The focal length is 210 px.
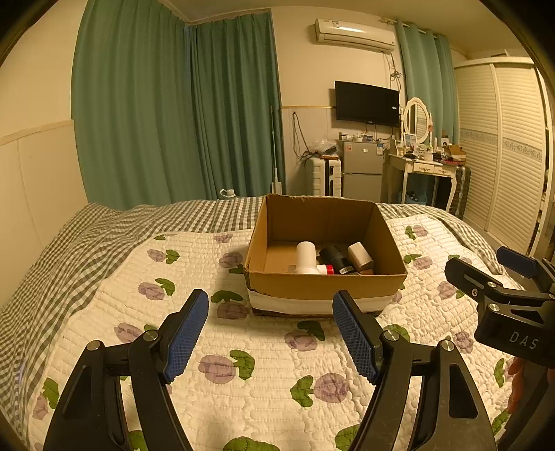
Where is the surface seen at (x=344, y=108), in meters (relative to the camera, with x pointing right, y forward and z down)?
(0.758, 1.764, -1.295)

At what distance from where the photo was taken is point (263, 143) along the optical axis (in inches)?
83.96

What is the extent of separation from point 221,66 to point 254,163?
1222 mm

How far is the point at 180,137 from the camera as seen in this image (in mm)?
1704

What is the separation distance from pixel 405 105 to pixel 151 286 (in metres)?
2.64

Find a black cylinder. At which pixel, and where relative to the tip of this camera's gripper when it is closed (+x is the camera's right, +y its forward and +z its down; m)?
(335, 258), offset (0.122, 0.251, 0.005)

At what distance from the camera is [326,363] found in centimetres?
24.0

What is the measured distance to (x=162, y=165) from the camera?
142.8cm

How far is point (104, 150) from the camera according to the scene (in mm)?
857

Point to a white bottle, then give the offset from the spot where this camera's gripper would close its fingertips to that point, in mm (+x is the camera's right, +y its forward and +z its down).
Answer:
(306, 255), offset (57, 195, -7)

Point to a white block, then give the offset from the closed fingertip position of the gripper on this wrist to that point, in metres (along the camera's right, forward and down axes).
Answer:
(360, 256), offset (0.158, 0.216, -0.002)

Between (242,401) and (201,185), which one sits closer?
(242,401)

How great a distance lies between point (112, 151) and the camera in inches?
36.51

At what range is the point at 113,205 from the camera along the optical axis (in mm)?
1002

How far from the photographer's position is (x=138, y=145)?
1131 mm

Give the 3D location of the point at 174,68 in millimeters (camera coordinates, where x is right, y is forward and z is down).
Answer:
(-884, 1375, -1581)

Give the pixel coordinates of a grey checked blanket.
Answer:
[104, 229]

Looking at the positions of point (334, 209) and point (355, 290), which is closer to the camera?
point (355, 290)

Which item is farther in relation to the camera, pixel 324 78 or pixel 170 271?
pixel 324 78

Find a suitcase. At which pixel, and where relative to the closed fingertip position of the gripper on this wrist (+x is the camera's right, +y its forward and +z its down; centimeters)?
(326,177), offset (50.0, 164.3, -56.0)

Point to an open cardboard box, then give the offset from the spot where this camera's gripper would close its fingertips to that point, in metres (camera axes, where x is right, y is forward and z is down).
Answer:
(326, 286), offset (0.072, 0.126, 0.027)

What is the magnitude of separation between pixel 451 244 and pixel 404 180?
1627 mm

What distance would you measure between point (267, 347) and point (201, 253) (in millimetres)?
248
